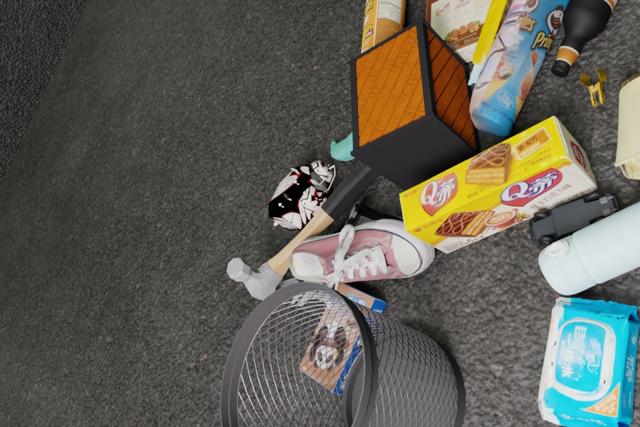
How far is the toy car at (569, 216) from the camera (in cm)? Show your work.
Edge pixels: (530, 236), (614, 195)
Real size: about 11.5 cm
Size in the image = sqrt((614 - 530)^2 + (236 - 195)^2) = 93 px
Focal length: about 570 px
Distance = focal length * real size / size in the image = 570 * 11.5 / 93 = 70.5 cm
